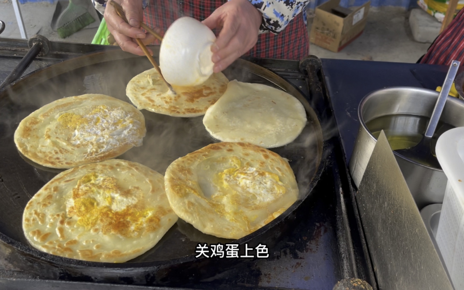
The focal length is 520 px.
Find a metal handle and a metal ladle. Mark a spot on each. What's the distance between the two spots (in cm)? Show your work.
Metal handle: at (441, 98), depth ≈ 79.7 cm
Metal ladle: at (426, 140), depth ≈ 81.6 cm
Difference across the image ≈ 6.6 cm
Depth difference = 81.6 − 79.7 = 1.9 cm
Total distance = √(difference across the image² + depth difference²) = √(6.6² + 1.9²) = 6.9 cm
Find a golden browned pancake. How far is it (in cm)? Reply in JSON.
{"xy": [99, 212], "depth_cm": 78.4}
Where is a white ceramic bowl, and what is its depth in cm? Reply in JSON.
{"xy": [186, 53], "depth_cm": 86.5}
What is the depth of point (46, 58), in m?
1.089
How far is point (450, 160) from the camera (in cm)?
60.1
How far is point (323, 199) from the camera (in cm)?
84.6
